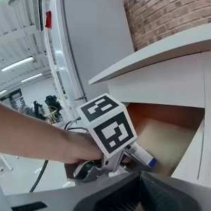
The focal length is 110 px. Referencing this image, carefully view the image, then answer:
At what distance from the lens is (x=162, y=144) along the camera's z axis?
0.267 m

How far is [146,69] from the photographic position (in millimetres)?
190

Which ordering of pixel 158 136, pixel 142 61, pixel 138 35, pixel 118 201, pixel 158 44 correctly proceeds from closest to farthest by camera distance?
pixel 118 201, pixel 158 44, pixel 142 61, pixel 158 136, pixel 138 35

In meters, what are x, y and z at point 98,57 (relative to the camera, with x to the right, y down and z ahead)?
(-0.060, -0.324, 0.731)

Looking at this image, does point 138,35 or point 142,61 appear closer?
point 142,61

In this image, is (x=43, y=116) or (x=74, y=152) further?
(x=43, y=116)

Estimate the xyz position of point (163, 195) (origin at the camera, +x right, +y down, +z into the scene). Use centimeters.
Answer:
(3.5, 6.1, 4.8)

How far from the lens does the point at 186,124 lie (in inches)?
9.49

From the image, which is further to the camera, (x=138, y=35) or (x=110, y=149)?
(x=138, y=35)

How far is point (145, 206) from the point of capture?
0.220 ft

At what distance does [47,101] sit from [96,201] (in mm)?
5335

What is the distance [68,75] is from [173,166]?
73.7 centimetres

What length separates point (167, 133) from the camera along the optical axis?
0.922 feet

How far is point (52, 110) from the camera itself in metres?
4.217

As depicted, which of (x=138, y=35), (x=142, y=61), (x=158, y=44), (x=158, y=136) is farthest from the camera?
(x=138, y=35)

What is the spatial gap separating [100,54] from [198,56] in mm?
719

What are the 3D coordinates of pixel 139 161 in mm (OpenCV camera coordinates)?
(67, 121, 198)

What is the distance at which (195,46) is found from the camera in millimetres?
67

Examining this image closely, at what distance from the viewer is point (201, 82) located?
101 mm

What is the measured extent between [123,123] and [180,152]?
18.6 centimetres

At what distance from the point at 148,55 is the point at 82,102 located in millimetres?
627

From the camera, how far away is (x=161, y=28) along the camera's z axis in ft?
2.041

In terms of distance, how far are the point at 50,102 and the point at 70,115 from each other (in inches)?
160.40
